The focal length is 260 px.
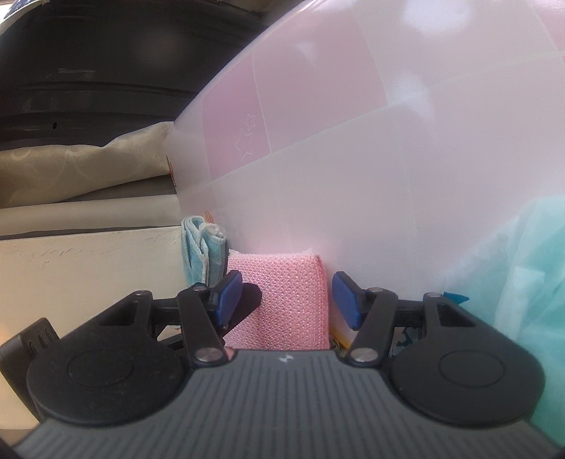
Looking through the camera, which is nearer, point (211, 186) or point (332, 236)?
point (332, 236)

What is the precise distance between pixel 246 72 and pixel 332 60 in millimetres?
97

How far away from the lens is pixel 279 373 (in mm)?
51

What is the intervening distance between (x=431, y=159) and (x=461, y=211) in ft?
0.097

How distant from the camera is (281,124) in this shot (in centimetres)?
18.9

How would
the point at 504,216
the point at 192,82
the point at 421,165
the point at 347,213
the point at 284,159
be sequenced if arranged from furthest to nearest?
the point at 192,82, the point at 284,159, the point at 347,213, the point at 421,165, the point at 504,216

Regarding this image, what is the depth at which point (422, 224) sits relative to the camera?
123 mm

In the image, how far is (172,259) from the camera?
0.341 meters

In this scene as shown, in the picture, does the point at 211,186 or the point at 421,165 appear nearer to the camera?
the point at 421,165

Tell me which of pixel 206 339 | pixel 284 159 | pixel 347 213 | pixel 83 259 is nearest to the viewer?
pixel 206 339

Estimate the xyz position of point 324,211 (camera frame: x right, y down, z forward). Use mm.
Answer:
(23, -4, 171)

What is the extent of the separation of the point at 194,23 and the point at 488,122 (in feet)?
1.865

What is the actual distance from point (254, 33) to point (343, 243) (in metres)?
0.609

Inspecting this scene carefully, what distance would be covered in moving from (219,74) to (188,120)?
0.292 ft

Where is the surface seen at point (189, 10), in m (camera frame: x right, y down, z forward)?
(-0.213, -0.444, 0.405)

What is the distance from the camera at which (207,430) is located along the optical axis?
1.34 inches

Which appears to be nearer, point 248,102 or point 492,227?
point 492,227

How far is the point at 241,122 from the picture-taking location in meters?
0.225

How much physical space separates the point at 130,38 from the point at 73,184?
293mm

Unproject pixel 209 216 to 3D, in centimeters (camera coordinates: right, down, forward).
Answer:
(-8.9, -0.1, 28.6)

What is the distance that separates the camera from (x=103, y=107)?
12.12 inches

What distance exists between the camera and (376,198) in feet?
0.467

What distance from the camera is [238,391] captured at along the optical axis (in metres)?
0.045
